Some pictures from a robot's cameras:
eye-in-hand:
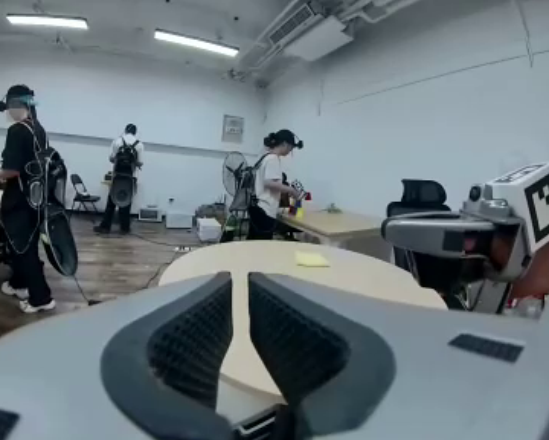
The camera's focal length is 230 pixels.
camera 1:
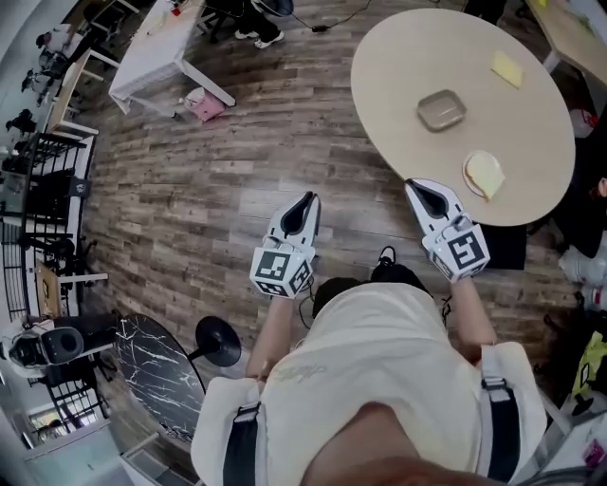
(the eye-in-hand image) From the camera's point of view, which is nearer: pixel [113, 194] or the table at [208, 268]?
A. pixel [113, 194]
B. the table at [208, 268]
B.
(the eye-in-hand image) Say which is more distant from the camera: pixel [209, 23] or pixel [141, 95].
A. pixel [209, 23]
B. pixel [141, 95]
B.
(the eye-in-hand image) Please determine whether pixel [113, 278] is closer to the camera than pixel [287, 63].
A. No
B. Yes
B.
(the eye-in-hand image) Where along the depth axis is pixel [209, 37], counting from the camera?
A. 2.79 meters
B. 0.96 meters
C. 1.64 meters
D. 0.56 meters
A.
